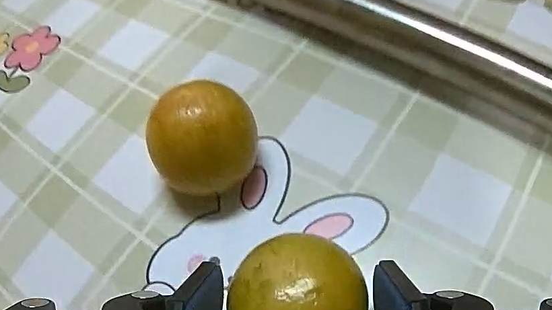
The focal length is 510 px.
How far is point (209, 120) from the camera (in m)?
0.194
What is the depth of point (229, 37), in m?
0.274
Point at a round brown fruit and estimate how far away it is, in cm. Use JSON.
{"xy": [199, 128], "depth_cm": 19.3}
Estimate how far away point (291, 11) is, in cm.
26.4
